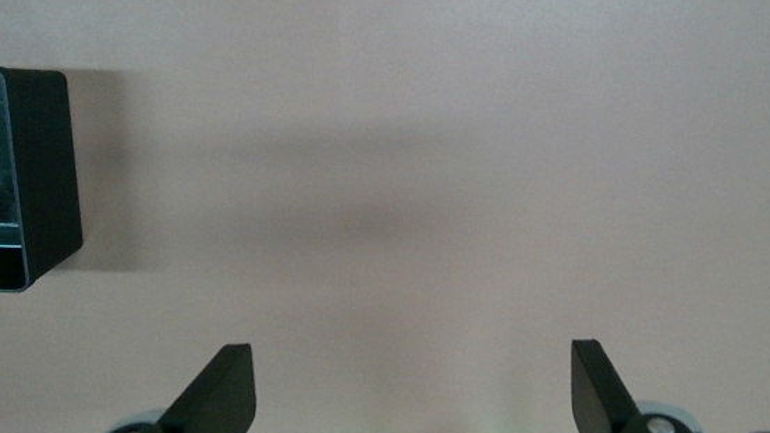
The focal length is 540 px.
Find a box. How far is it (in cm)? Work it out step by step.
Position in the image: (35, 176)
Endpoints: (41, 70), (41, 276)
Span in pixels = 276 - 70 = 206 px
Actual span ≈ 22.7 cm
Depth = focal length × actual span / span in pixels = 540 × 22.7 / 206 = 59.5 cm
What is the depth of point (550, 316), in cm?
68.4
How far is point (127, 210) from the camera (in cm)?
66.9
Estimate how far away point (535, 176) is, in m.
0.650
